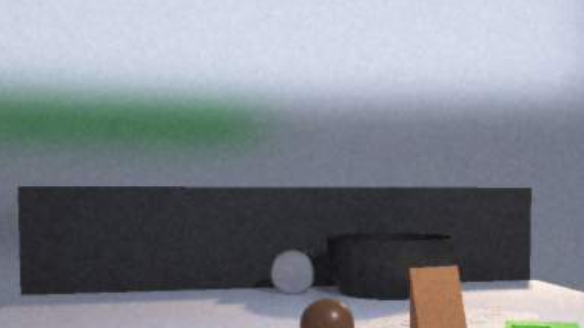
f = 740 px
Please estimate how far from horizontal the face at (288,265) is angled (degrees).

90 deg

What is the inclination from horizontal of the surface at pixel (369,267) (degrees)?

80 deg

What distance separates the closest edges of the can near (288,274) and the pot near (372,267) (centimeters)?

2.5 centimeters

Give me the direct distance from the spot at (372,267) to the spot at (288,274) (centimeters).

17.6 centimeters

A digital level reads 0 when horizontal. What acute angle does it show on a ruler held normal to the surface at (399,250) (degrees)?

3 deg

